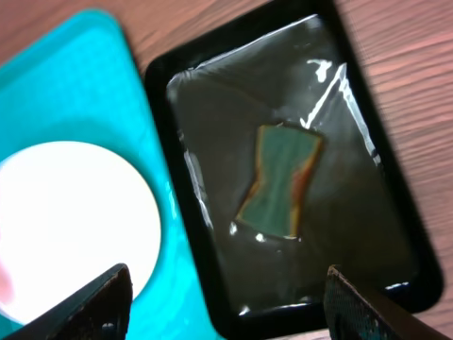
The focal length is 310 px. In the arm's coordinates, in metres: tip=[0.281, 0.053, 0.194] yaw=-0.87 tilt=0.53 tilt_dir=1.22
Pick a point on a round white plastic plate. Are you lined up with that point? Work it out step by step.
Round white plastic plate: at (64, 202)
Where the gripper would land: (286, 212)
Gap right in the image ≈ -0.255 m
Gap up in the image ≈ 0.000 m
Image right, in the arm's axes = (cos(yaw), sin(yaw)) = (cos(-0.87), sin(-0.87)) = (0.645, -0.764)
Image up, in the arm's axes = (-sin(yaw), cos(yaw)) = (0.764, 0.645)
Move = gap right · image right + gap up · image up = -0.255 · (0.645, -0.764) + 0.000 · (0.764, 0.645) = (-0.164, 0.195) m
Goal = tip + move = (0.281, 0.053) + (-0.164, 0.195) = (0.117, 0.248) m
Distance to move = √((-0.164)² + 0.195²) = 0.255 m
Lined up (within 0.02 m)? 0.255 ≥ 0.02, so no
